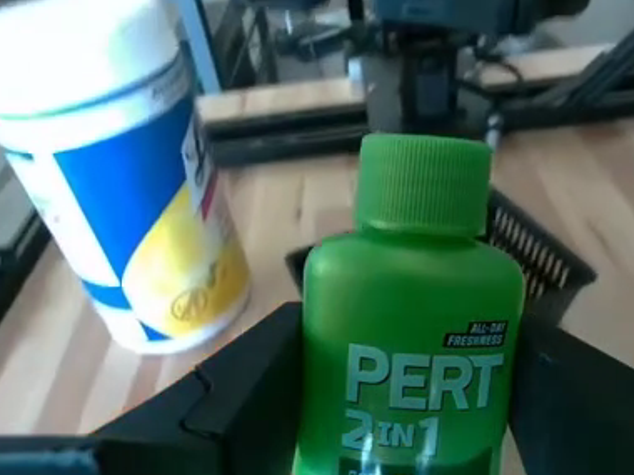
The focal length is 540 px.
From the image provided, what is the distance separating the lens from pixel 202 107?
2.233 feet

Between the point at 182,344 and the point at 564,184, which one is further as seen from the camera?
the point at 564,184

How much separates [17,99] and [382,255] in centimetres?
24.2

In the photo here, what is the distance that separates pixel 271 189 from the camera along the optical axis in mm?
524

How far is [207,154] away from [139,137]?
0.185 feet

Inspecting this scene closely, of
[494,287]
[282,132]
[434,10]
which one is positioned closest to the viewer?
[494,287]

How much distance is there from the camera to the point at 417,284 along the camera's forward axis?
3.33 inches

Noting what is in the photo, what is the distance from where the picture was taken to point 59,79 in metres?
0.259

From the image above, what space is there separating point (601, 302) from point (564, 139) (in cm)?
22.0

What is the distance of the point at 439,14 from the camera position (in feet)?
0.584

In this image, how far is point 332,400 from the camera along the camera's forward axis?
0.090 meters

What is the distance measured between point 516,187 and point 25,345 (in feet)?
1.355

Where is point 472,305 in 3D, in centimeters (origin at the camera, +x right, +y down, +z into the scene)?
(2.5, 1.1, 8.5)

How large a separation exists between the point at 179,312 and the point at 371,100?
326 millimetres

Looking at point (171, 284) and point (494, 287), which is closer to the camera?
point (494, 287)

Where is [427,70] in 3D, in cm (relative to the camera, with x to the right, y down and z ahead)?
(10.5, -15.6, 50.2)

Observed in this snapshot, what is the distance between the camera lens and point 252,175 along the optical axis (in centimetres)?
54.9

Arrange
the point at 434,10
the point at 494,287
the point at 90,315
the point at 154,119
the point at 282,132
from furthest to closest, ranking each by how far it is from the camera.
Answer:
1. the point at 282,132
2. the point at 90,315
3. the point at 154,119
4. the point at 434,10
5. the point at 494,287

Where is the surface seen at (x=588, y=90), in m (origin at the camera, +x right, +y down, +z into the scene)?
(0.266, -0.144, 0.512)

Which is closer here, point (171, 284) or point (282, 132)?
point (171, 284)

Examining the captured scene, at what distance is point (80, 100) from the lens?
0.266 metres

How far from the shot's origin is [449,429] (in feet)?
0.279

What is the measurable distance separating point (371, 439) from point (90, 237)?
26.8cm
